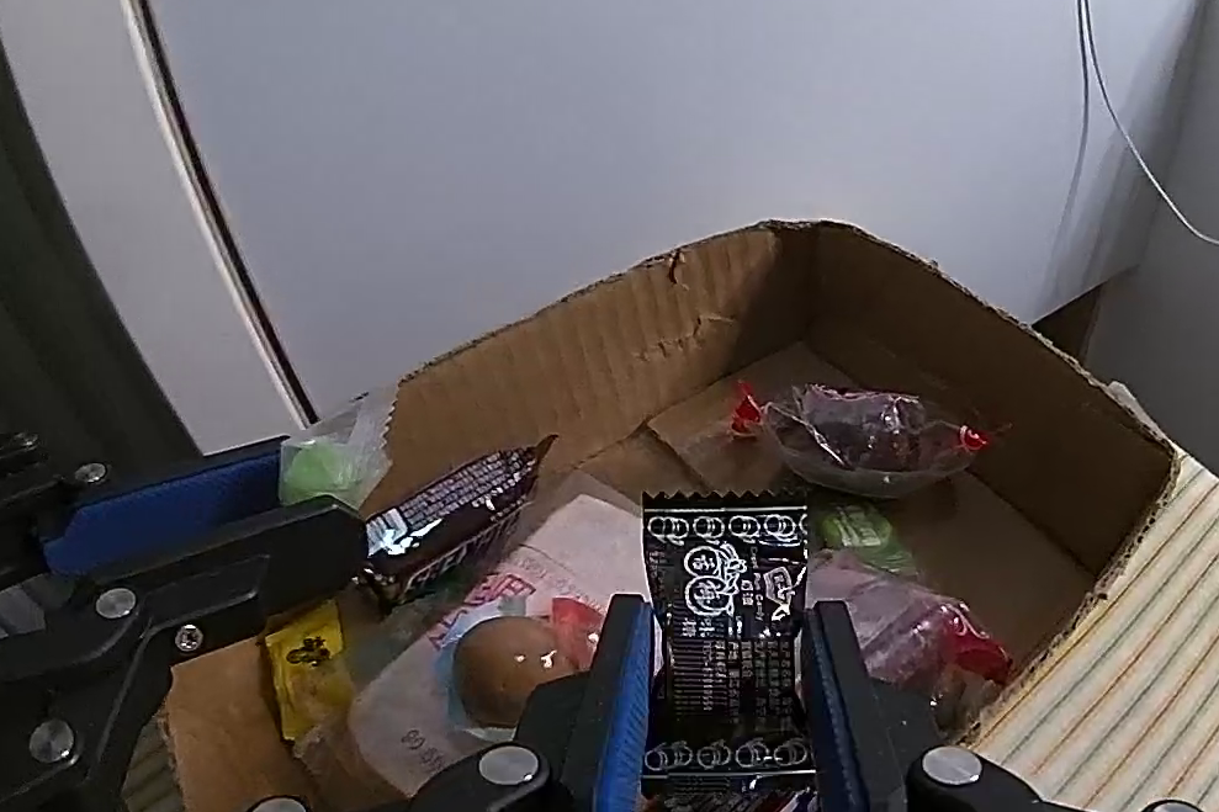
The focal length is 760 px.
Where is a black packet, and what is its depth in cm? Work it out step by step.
Position in the image: (724, 561)
Endpoints: (726, 494), (729, 789)
Apparent size = sqrt((729 - 726)^2 + (789 - 494)^2) = 295 px
Real size: about 5.0 cm
Depth = focal length * real size / apparent size = 760 * 5.0 / 295 = 12.9 cm
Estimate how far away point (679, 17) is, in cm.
23.6
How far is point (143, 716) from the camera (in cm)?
7.6
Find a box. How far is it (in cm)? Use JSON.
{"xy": [627, 371], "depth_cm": 26.4}
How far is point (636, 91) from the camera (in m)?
0.246
